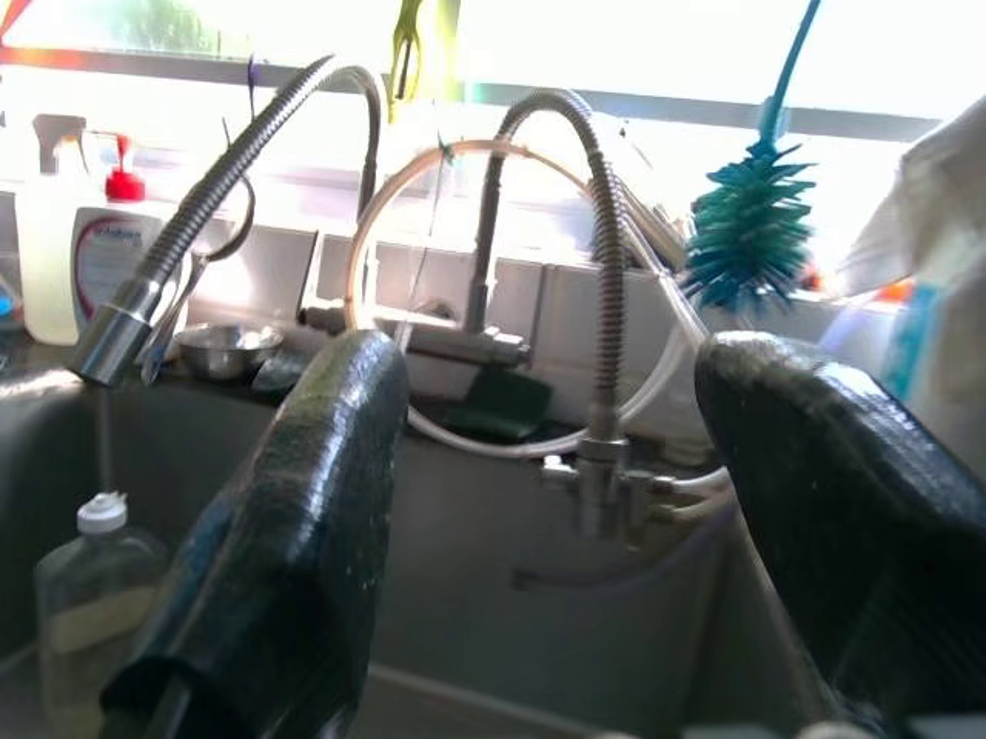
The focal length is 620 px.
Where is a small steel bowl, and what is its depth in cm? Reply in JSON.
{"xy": [224, 353], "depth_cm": 50.1}
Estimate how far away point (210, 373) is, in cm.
51.2
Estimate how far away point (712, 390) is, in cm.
9.2
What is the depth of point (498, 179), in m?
0.410
